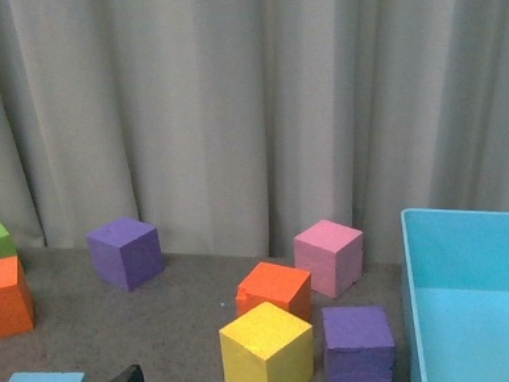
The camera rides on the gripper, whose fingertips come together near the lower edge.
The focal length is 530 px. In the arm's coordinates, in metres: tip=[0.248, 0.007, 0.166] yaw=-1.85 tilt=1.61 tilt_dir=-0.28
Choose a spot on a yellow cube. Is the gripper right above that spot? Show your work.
Yellow cube: at (268, 344)
Where the gripper would land: below the image
Offset right in the image ≈ -0.048 m
Offset up in the image ≈ 0.284 m
Image right, in the arm's axes = (cos(yaw), sin(yaw)) = (cos(-1.85), sin(-1.85)) = (-0.276, -0.961)
Image up, in the arm's axes = (-sin(yaw), cos(yaw)) = (0.961, -0.276)
Move = offset right × image right + offset up × image up = -0.048 × (-0.276, -0.961) + 0.284 × (0.961, -0.276) = (0.286, -0.032) m
New position = tip + move = (0.248, 0.007) + (0.286, -0.032) = (0.534, -0.025) m
Distance to move = √(0.286² + (-0.032)²) = 0.288 m
Lined up (within 0.02 m)? 0.288 ≥ 0.02, so no
